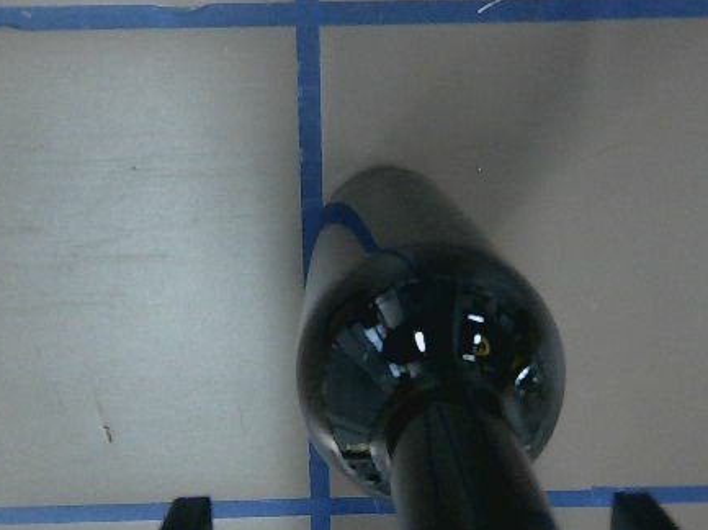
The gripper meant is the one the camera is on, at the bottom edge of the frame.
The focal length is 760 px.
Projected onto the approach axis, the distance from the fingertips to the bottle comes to 2.1 centimeters.
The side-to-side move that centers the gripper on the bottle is 0.7 centimeters right.
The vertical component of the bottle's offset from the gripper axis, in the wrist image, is 3.1 centimeters up.
